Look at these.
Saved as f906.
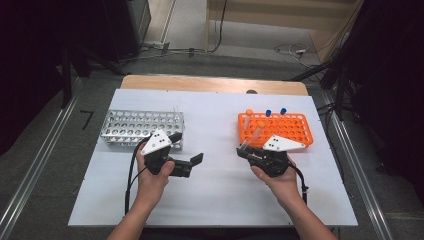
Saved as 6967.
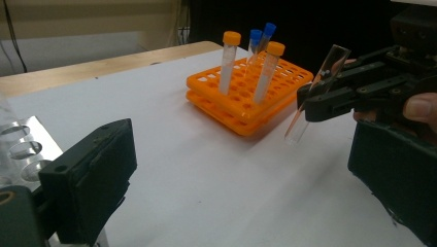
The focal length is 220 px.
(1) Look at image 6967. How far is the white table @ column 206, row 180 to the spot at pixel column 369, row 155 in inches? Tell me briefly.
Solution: 7.6 inches or so.
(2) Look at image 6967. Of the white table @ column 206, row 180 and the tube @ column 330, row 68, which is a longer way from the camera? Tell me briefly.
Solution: The white table is further.
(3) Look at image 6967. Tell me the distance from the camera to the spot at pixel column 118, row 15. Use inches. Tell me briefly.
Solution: Its depth is about 58.8 inches.
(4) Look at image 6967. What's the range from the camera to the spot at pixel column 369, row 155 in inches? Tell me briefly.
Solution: Maybe 3.3 inches.
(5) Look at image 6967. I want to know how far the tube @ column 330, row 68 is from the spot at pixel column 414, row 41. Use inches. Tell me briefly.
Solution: About 3.1 inches.
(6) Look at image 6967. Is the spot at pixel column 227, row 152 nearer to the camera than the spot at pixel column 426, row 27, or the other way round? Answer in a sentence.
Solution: The spot at pixel column 426, row 27 is closer to the camera.
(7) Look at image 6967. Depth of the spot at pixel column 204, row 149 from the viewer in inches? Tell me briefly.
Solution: Depth: 11.6 inches.
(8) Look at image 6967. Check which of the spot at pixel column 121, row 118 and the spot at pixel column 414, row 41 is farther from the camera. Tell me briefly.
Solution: The spot at pixel column 121, row 118.
